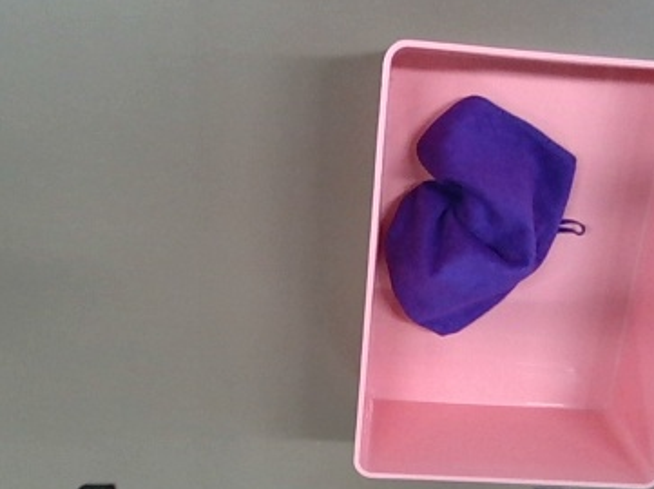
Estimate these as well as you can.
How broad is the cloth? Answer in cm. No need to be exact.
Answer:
about 11 cm
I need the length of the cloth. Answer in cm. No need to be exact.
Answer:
about 18 cm
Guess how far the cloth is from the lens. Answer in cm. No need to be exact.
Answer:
about 53 cm
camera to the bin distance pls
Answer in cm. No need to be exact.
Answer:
about 55 cm
